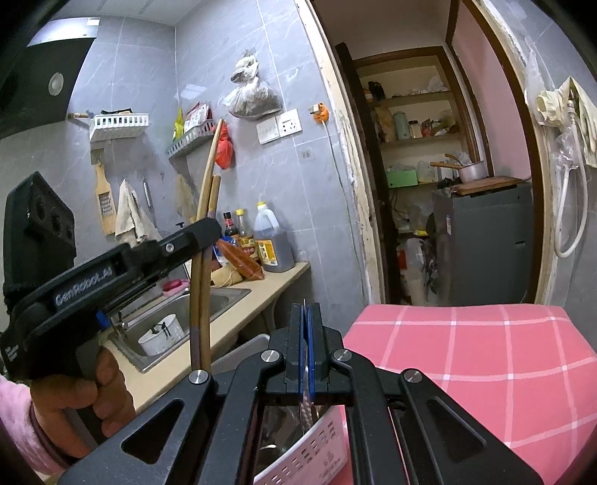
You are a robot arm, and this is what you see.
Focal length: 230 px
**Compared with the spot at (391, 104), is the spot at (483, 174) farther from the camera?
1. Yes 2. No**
2

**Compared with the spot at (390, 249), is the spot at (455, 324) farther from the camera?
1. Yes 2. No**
2

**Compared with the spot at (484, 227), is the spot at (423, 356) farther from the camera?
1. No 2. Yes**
1

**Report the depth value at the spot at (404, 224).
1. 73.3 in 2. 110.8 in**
1

